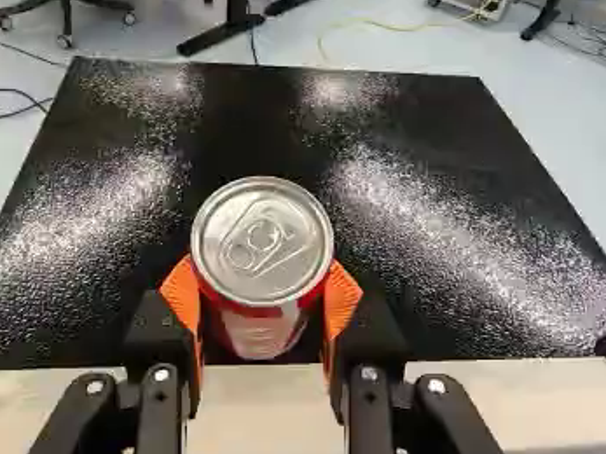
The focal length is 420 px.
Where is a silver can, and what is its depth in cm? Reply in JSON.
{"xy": [264, 241], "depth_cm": 17.6}
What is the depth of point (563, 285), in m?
0.307
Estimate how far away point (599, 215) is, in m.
1.546
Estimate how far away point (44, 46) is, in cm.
191.8
